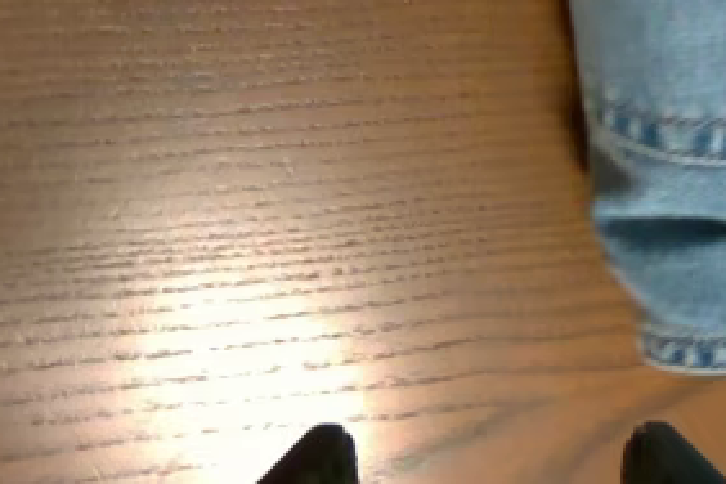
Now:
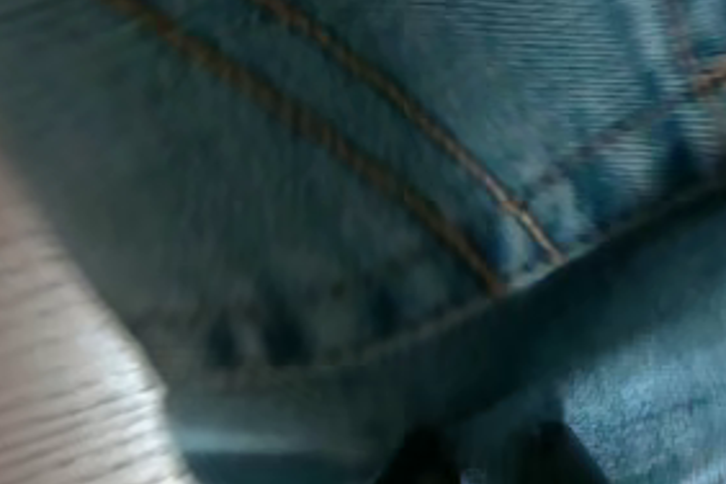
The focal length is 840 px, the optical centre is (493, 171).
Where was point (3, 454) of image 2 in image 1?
[445, 219]
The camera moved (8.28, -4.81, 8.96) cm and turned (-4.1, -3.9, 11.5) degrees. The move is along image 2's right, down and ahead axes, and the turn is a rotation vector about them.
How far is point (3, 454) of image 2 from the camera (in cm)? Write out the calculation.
Match in image 1: (445, 219)
Lens distortion: small
Without the rotation = (445, 219) rotated by (4.1, 3.9, -11.5) degrees = (506, 162)
Disparity in x = 506 − 3 = 503 px
Pixels from centre = 506 − 493 = 13 px
Depth = (focal length × move right − pixels from centre × move ahead) ÷ disparity = (840 × 8.28 − 13 × 8.96) ÷ 503 = (6955.2 − 116.48) ÷ 503 = 6838.72 ÷ 503 = 13.6 cm
